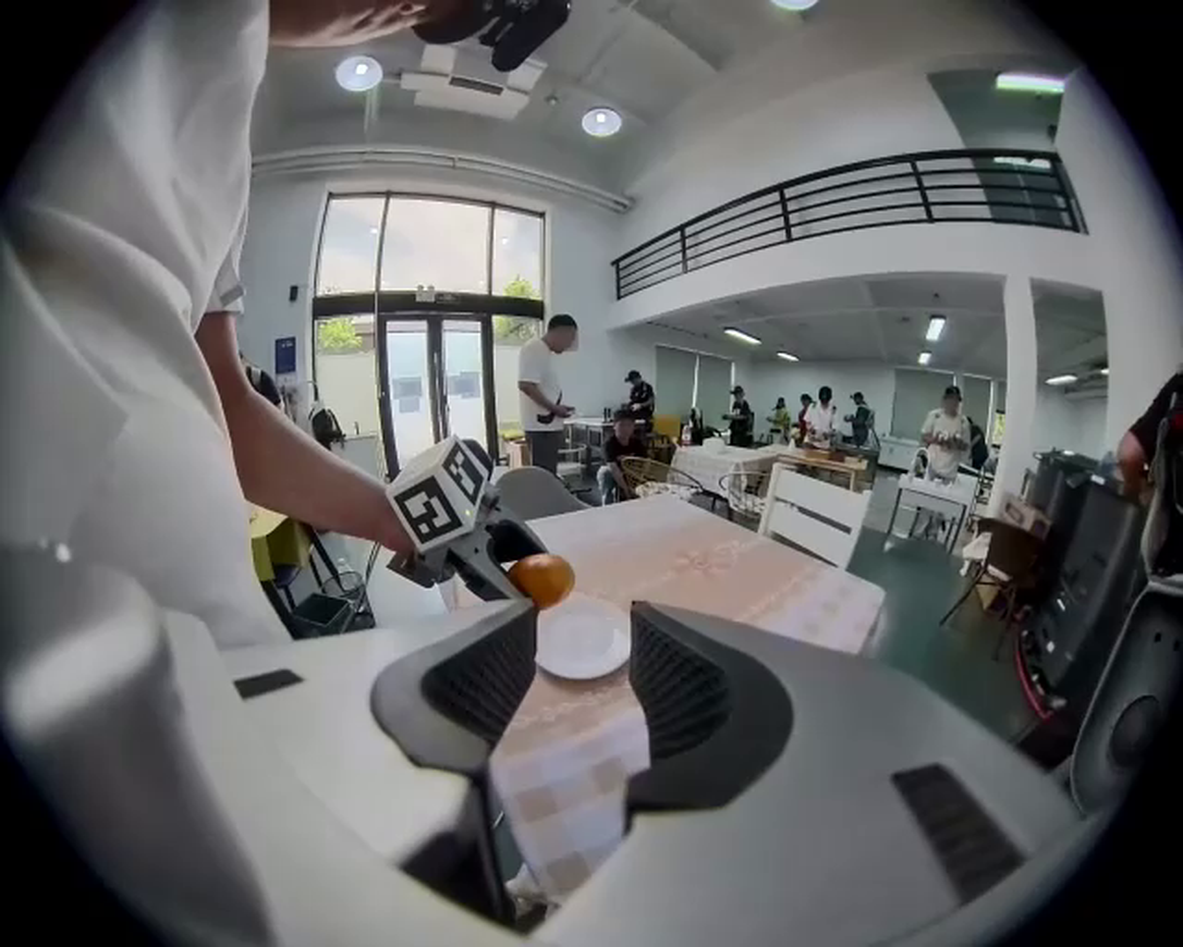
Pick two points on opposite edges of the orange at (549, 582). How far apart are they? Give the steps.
Physical size ≈ 6.2 cm
Edge pixels: (525, 558), (566, 598)
Size in pixels = √((566 - 525)² + (598 - 558)²) = 57 px
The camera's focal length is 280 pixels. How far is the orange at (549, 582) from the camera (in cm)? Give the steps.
Depth = focal length · physical size / size in pixels = 280 · 6.2 / 57 = 30.5 cm
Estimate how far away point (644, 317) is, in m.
3.989
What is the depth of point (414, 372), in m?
3.517
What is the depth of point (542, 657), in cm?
32.6
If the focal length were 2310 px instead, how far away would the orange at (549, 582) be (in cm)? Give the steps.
Depth = focal length · physical size / size in pixels = 2310 · 6.2 / 57 = 251.3 cm
